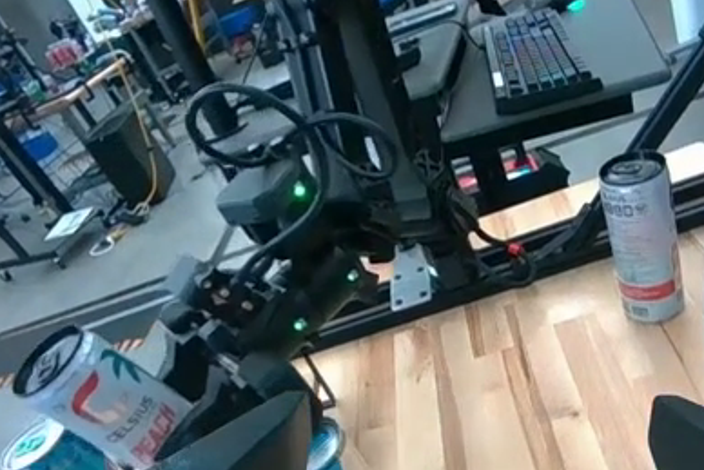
need width of the silver can seen at [82, 383]
Tell me briefly.
55 mm
Before I go further, how long is the silver can seen at [82, 383]? Tell me briefly.
close to 98 mm
